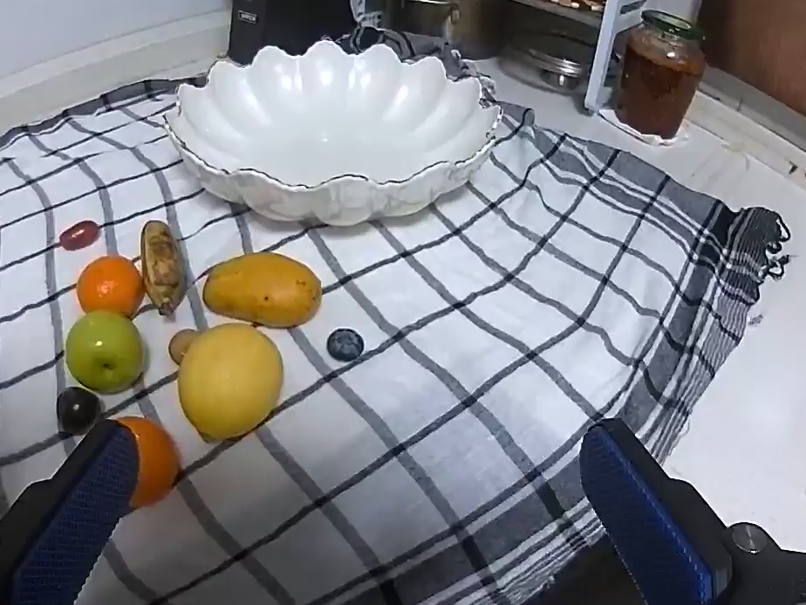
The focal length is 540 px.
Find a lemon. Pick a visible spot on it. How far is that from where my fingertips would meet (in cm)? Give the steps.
Where the fingertips would meet: pixel (361, 413), depth ≈ 12.9 cm
Lemon: pixel (230, 367), depth ≈ 25.8 cm
Forward = object depth - fingertip depth = 25.8 - 12.9 = 12.9 cm
Right of the fingertips ≈ -6.4 cm
Down from the fingertips ≈ 1.4 cm
Distance = sqrt(forward^2 + right^2 + down^2) = sqrt(12.9^2 + (-6.4)^2 + 1.4^2) = 14.5 cm
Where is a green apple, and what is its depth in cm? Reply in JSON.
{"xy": [105, 352], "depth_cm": 27.3}
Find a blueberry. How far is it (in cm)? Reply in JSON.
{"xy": [342, 344], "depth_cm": 31.8}
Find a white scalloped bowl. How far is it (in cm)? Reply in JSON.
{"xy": [332, 135], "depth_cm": 52.4}
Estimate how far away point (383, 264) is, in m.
0.39
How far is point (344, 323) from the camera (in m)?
0.34
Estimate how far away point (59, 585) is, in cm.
6.7
